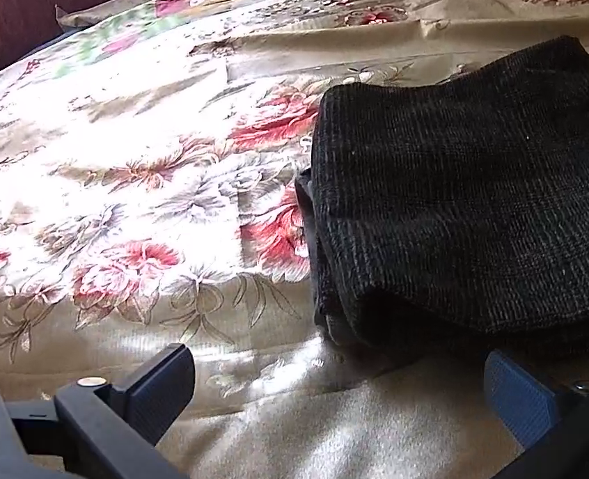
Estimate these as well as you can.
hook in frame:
no
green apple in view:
no
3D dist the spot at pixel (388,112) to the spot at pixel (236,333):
153 millimetres
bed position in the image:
(91,166)
